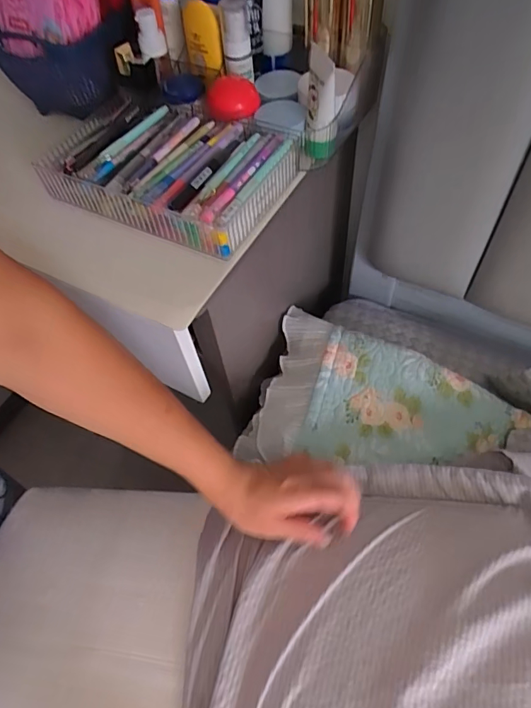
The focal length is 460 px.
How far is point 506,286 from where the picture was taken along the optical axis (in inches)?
25.15

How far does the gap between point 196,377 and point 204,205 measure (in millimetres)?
190

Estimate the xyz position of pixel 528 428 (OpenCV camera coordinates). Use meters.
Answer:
(0.339, 0.096, 0.592)

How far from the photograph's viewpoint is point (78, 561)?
0.523 meters

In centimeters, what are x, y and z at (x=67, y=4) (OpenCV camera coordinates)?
(-23.7, -41.7, 56.0)

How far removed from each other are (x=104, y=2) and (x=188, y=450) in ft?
1.984

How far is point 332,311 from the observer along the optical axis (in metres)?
0.811

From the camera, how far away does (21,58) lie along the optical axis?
603 millimetres

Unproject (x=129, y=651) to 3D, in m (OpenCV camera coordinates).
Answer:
(-0.132, 0.289, 0.444)

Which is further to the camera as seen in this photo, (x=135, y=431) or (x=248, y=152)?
(x=248, y=152)

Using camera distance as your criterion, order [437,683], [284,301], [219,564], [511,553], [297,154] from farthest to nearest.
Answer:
[284,301]
[297,154]
[219,564]
[511,553]
[437,683]

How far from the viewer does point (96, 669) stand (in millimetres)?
441

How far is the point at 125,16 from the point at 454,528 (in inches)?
28.70

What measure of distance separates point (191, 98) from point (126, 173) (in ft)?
0.500

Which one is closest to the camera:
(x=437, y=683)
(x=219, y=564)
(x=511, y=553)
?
(x=437, y=683)

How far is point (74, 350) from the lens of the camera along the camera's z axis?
13.76 inches

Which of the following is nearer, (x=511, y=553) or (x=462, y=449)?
(x=511, y=553)

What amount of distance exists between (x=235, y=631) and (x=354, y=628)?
0.109m

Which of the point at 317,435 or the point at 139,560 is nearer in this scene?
the point at 139,560

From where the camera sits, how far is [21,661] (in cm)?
46.3

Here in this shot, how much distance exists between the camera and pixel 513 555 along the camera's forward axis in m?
0.421

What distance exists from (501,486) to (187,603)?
13.53 inches

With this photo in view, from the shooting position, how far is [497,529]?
0.447 metres
